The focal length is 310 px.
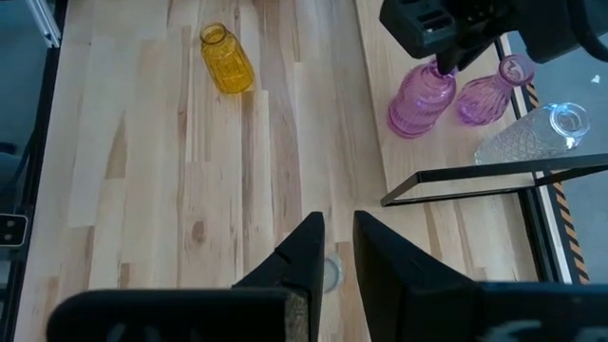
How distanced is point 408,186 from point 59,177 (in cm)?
51.6

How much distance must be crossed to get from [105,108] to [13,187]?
17.3cm

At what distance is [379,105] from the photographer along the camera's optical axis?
1.451 ft

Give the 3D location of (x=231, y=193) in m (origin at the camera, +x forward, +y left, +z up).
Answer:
(0.461, 0.118, -0.034)

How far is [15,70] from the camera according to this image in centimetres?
52.3

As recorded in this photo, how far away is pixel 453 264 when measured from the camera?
0.428 m

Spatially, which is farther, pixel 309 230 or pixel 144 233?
pixel 144 233

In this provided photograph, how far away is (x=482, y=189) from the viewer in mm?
413

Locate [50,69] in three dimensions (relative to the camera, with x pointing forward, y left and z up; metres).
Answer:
(0.521, 0.444, 0.173)

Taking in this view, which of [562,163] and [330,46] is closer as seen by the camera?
[562,163]

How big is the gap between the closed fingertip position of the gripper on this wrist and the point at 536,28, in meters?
0.219

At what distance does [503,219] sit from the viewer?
1.445 feet

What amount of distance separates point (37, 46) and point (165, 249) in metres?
0.435

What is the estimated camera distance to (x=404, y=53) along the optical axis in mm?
462

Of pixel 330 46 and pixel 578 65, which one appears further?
pixel 578 65

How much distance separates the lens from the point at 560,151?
0.988 ft

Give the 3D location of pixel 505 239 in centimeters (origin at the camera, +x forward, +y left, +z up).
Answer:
(43.4, -27.8, -9.8)

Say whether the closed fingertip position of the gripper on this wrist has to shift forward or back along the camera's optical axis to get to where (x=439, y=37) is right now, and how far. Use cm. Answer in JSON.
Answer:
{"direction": "forward", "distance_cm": 11.3}

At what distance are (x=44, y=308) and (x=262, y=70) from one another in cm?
47.1

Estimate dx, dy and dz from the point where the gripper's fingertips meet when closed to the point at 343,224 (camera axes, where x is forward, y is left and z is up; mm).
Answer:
(337, -37, -59)

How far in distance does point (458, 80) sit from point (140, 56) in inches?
20.46

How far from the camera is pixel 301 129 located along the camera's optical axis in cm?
48.4

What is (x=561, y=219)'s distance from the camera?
1.399 ft

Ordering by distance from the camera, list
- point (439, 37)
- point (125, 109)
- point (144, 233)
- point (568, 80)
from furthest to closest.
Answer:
1. point (568, 80)
2. point (125, 109)
3. point (144, 233)
4. point (439, 37)

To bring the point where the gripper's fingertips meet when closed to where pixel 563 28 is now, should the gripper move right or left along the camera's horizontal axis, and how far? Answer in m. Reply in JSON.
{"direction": "right", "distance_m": 0.156}

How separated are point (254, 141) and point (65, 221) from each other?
1.005ft

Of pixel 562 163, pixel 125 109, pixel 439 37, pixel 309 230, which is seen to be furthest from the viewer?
pixel 125 109
